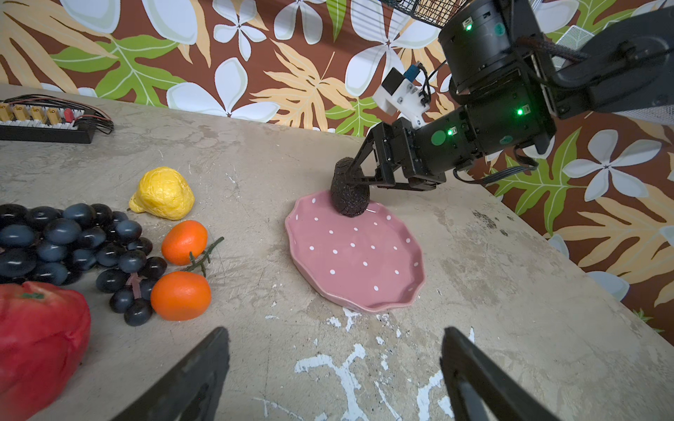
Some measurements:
<question>If a crop mistakenly cut the lemon out of the photo, which half was removed, right or left?
a: left b: right</question>
<answer>a</answer>
<question>For the lemon to stay on its side of the gripper but get farther away, must it move left or right in the camera's view?
a: right b: left</question>
<answer>b</answer>
